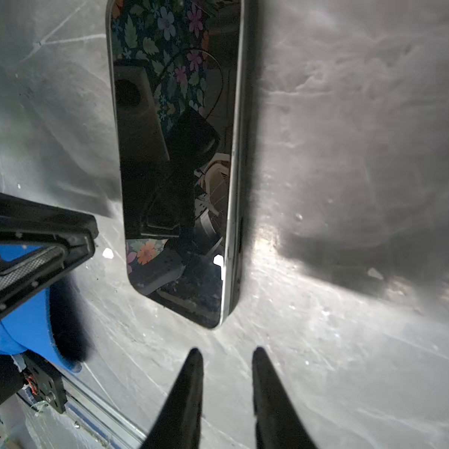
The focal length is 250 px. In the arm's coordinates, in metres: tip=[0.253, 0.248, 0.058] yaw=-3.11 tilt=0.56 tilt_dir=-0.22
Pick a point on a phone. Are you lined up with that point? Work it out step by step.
Phone: pixel (177, 47)
Going straight down, the gripper lands at: (267, 293)
Offset right in the image: about -0.047 m
Offset up in the image: about 0.109 m
Image right, in the arm's axes = (cos(yaw), sin(yaw)) = (cos(-3.11), sin(-3.11)) = (-1.000, -0.032)
Image up, in the arm's axes = (-sin(yaw), cos(yaw)) = (0.032, -1.000)
Move = offset right * image right + offset up * image up = -0.047 * (-1.000, -0.032) + 0.109 * (0.032, -1.000) = (0.050, -0.107) m
Target = tip + move = (0.253, 0.248) + (0.050, -0.107) = (0.303, 0.141) m
Distance to move = sqrt(0.050^2 + (-0.107)^2) = 0.118 m
Lined up (within 0.02 m)? 0.118 >= 0.02, so no
